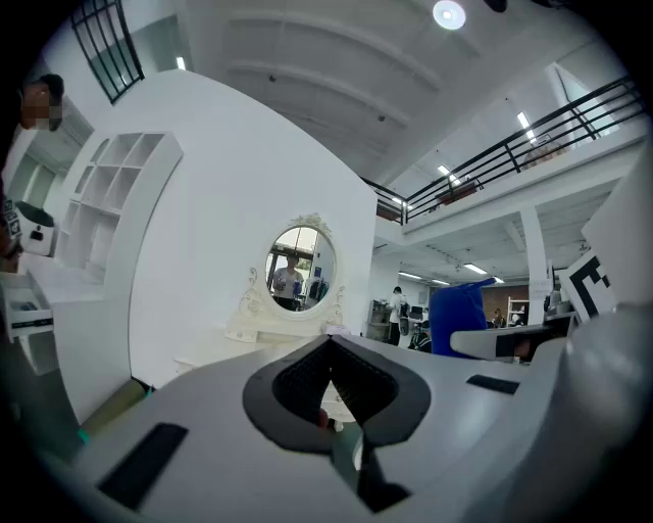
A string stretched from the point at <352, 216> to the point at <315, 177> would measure 16.1 inches.
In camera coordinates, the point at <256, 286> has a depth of 33.1 inches.
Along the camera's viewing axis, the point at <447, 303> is 5.7 inches out.
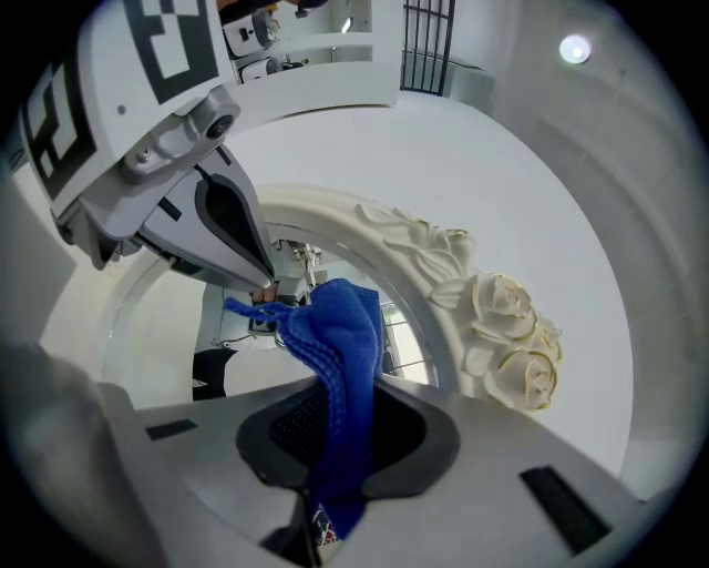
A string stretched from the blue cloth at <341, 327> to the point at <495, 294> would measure 3.9 inches.
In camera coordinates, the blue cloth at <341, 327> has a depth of 3.8 inches.
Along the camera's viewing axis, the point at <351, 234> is 6.1 inches out.
